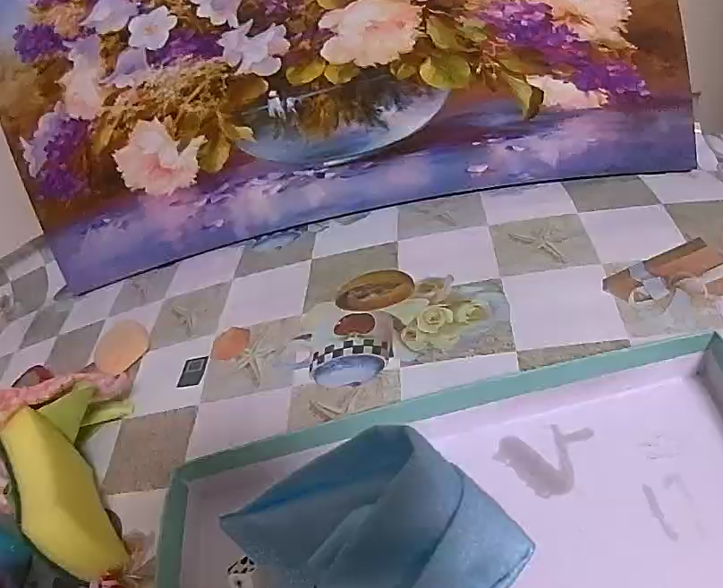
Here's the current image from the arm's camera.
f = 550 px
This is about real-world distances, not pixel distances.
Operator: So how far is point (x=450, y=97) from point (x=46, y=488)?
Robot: 374 millimeters
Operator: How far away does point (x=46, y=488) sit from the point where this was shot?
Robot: 229 millimeters
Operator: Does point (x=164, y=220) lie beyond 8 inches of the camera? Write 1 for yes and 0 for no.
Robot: 1
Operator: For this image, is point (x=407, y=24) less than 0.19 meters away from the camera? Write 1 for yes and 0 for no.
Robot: 0
